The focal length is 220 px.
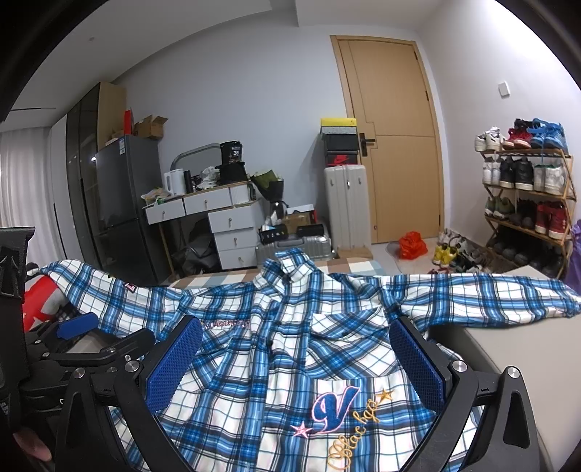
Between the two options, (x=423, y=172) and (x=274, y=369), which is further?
(x=423, y=172)

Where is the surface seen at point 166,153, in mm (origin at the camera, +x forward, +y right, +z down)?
(1719, -1234, -926)

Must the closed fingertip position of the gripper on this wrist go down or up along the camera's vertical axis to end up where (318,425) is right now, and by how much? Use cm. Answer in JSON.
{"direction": "down", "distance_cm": 16.6}

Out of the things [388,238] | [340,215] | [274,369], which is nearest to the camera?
[274,369]

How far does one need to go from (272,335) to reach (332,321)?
11.0 centimetres

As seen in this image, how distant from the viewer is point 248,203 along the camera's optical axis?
1484 mm

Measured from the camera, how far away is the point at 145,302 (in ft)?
1.289

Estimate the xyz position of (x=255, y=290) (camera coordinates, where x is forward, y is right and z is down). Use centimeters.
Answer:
(52.0, -9.7, 9.3)

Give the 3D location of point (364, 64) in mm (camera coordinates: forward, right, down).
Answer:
(1415, 603, -1663)

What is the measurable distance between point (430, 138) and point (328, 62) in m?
1.148

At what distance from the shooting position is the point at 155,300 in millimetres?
414

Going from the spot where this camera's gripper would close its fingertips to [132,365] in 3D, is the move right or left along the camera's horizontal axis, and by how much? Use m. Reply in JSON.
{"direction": "left", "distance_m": 0.066}

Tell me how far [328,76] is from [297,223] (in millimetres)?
1366

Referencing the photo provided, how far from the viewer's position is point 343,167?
1.340m

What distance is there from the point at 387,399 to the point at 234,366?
0.761 feet

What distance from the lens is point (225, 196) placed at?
1.436 metres

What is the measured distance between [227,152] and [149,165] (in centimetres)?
86.9

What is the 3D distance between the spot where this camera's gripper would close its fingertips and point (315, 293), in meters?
0.351

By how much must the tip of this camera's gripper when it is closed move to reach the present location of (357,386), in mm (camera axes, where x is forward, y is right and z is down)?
(119, 80, 142)

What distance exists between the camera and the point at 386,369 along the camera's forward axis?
10.39 inches

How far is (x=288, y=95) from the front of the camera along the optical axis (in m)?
1.560

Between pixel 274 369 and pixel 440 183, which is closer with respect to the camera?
pixel 274 369

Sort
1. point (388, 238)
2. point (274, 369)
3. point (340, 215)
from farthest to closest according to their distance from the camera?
point (388, 238) → point (340, 215) → point (274, 369)

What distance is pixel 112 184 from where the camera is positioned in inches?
54.30

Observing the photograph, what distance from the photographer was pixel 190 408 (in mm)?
228

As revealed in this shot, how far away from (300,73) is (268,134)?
2.126 feet
